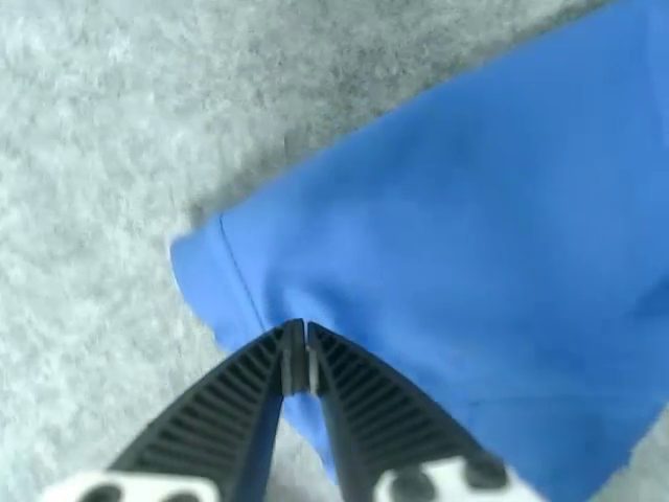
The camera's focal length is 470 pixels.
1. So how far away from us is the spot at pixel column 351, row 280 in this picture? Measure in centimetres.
Roughly 17.1 cm.
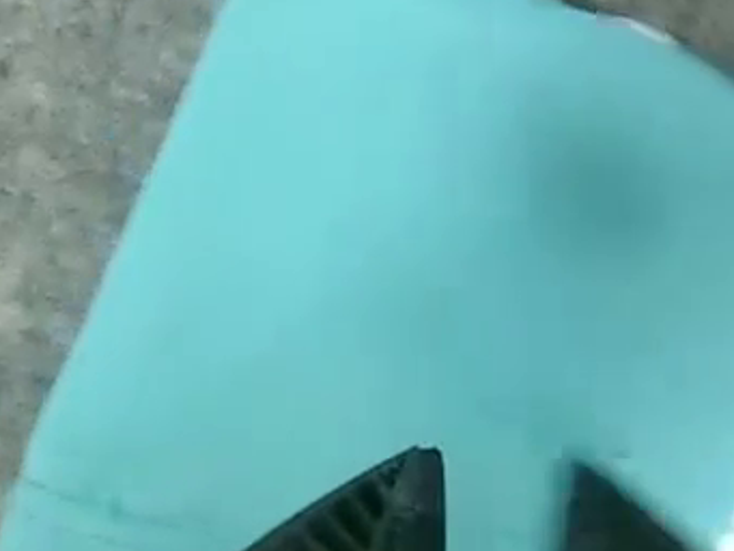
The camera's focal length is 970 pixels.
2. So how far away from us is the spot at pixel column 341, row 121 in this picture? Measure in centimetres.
Roughly 20.1 cm.
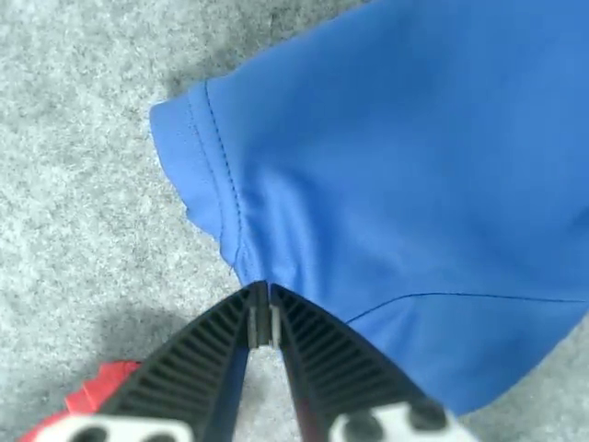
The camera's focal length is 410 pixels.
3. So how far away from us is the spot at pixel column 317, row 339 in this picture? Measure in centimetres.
Roughly 10.3 cm.
